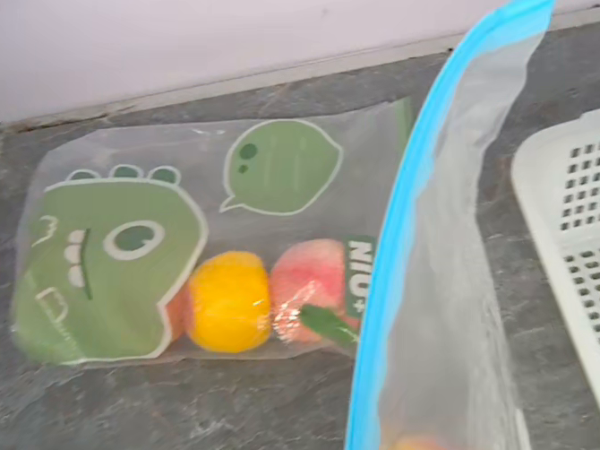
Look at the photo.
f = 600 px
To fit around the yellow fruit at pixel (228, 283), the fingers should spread 2.3 inches.
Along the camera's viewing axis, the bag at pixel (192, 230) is 18.4 inches out.
